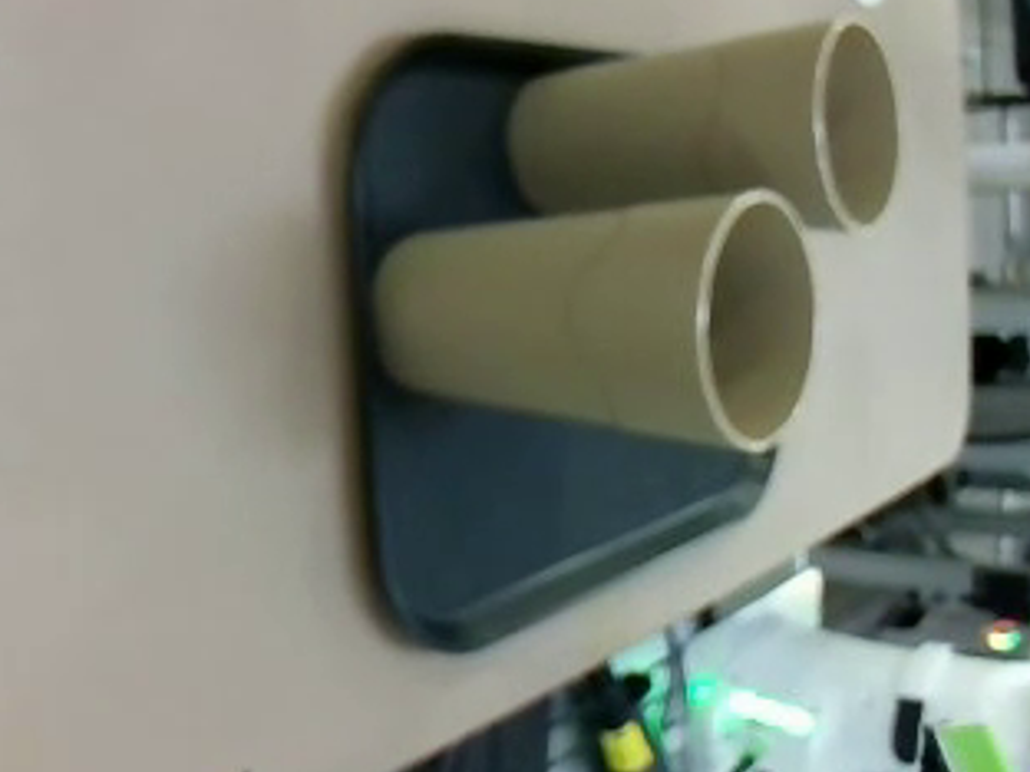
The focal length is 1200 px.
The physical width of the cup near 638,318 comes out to 3 in.
